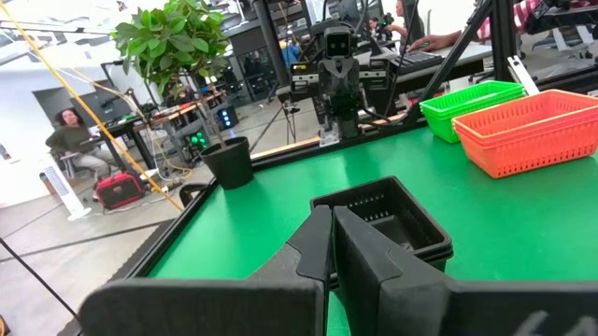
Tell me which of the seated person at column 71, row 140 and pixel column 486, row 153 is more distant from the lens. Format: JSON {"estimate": "seated person at column 71, row 140"}
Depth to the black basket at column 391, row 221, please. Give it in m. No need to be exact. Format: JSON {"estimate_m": 0.39}
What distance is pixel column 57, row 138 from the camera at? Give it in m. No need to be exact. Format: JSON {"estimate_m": 3.61}
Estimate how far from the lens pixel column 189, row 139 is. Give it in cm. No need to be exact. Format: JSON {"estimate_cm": 486}
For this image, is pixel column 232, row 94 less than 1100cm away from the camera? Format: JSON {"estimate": true}
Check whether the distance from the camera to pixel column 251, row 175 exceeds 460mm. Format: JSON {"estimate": true}
